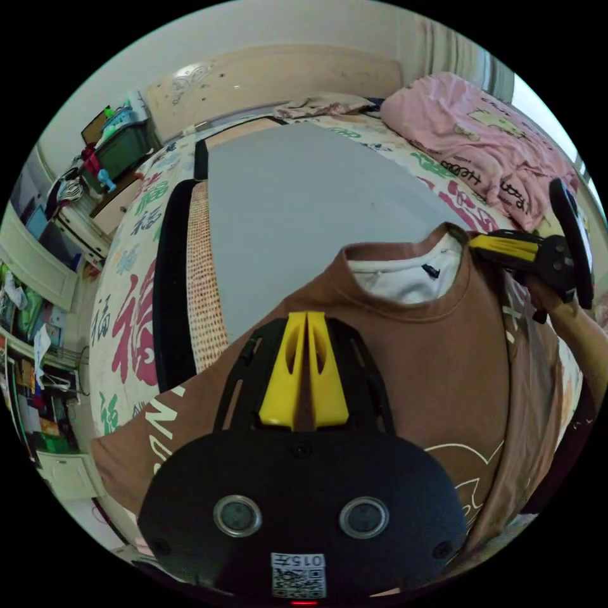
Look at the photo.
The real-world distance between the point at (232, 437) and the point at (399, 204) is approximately 33.6 centimeters.
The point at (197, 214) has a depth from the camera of 25.7 centimeters.
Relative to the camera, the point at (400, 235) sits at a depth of 20.9 centimeters.
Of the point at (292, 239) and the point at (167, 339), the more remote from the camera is the point at (292, 239).
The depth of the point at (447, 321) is 16.0 centimeters.
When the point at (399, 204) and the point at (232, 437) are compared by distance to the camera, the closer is the point at (232, 437).
